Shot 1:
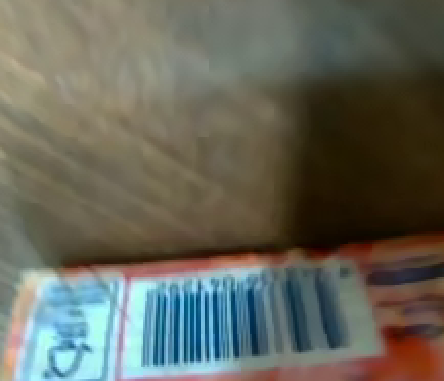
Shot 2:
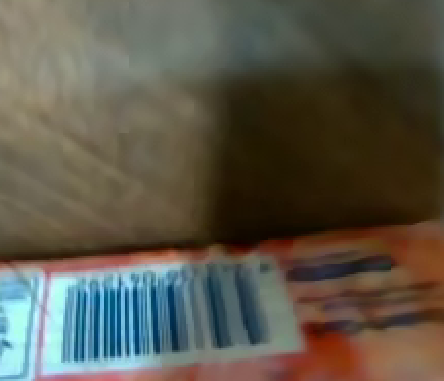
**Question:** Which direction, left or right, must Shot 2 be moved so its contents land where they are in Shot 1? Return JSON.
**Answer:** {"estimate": "right"}

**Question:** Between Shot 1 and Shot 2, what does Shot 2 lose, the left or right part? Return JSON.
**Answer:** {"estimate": "left"}

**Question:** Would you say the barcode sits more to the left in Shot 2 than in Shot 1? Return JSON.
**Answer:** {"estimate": "yes"}

